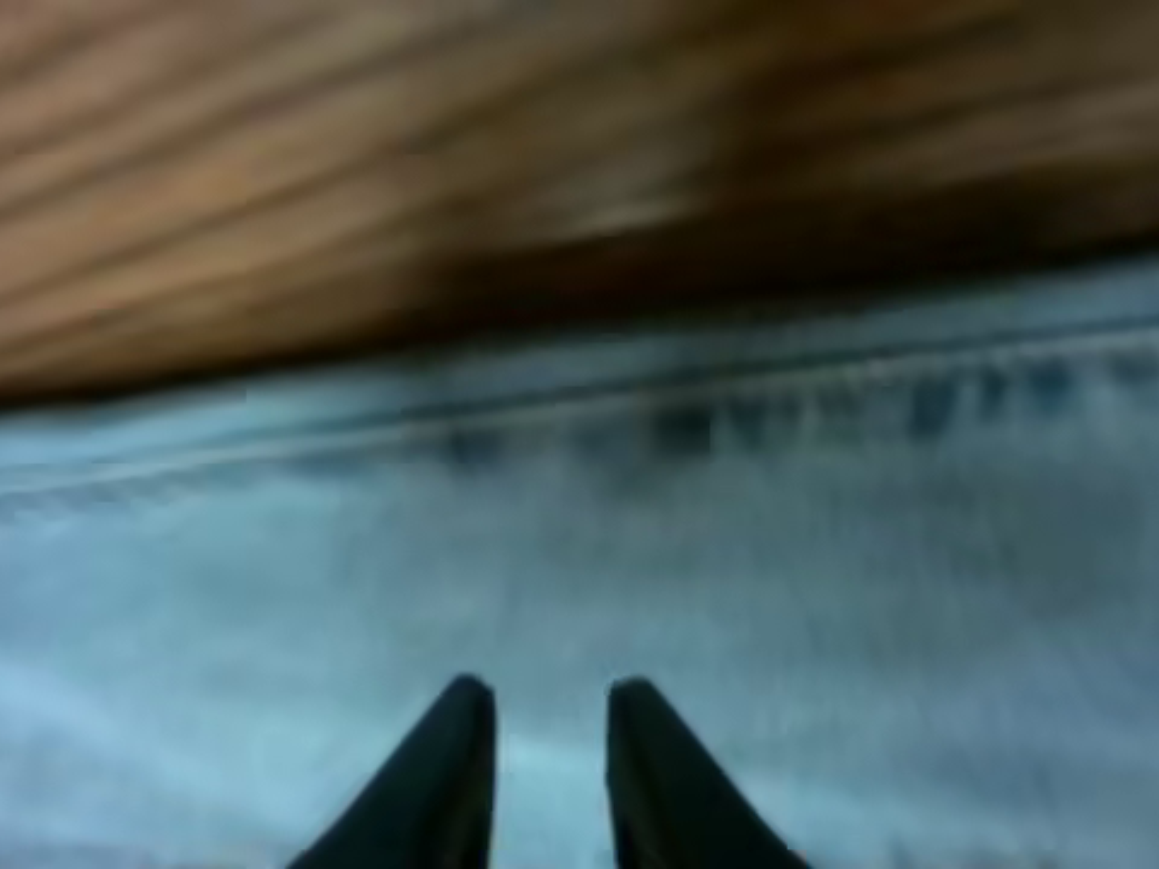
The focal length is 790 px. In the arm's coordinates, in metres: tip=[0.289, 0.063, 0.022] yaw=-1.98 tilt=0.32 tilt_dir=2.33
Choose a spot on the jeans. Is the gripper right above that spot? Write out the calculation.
Jeans: pixel (928, 522)
Where the gripper would land: (576, 522)
Gap right in the picture ~ 0.050 m
Gap up in the picture ~ 0.008 m
Picture right, in the arm's axes = (cos(yaw), sin(yaw)) = (cos(-1.98), sin(-1.98)) = (-0.398, -0.917)
Picture up, in the arm's axes = (-sin(yaw), cos(yaw)) = (0.917, -0.398)
Move = gap right * picture right + gap up * picture up = 0.050 * (-0.398, -0.917) + 0.008 * (0.917, -0.398) = (-0.013, -0.049) m
Goal = tip + move = (0.289, 0.063) + (-0.013, -0.049) = (0.276, 0.014) m
Length of the move = sqrt((-0.013)**2 + (-0.049)**2) = 0.051 m
Lined up (within 0.02 m)? 0.051 >= 0.02, so no
